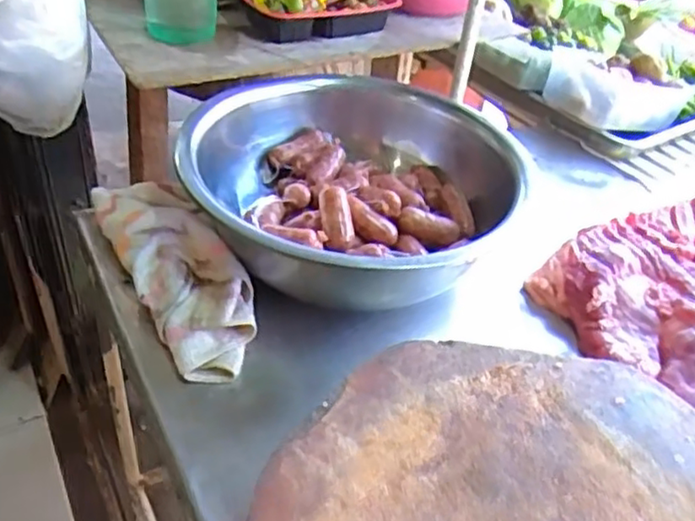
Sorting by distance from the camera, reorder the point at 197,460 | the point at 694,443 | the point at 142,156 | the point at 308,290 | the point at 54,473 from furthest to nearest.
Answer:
1. the point at 54,473
2. the point at 142,156
3. the point at 308,290
4. the point at 197,460
5. the point at 694,443

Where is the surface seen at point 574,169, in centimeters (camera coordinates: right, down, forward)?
(33.8, -13.6, 100.3)

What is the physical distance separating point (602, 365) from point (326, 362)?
0.808ft

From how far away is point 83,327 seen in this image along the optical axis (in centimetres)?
128.0

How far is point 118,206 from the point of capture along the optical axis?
72.7 cm

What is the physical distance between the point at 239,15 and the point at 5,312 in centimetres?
79.0

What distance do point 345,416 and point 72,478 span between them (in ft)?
2.981

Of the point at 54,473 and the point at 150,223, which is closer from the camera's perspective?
the point at 150,223

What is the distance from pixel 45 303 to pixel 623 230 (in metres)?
1.003

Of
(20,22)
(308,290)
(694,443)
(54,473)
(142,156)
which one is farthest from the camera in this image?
(54,473)

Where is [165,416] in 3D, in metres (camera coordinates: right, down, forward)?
(-0.153, 0.131, 0.570)

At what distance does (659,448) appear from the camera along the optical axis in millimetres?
492

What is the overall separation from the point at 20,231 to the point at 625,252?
936 millimetres

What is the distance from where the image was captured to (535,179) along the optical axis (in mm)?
985

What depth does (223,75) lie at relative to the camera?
2.589ft

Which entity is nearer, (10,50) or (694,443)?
(694,443)

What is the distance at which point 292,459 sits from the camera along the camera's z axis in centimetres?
44.9

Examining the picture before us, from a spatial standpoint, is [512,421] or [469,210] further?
[469,210]

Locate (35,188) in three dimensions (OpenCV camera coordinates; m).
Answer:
(-0.475, -0.110, 1.027)

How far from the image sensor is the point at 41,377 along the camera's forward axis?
1.410 meters

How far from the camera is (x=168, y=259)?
68.3 centimetres

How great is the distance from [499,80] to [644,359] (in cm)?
59.6

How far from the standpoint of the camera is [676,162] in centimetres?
109.6
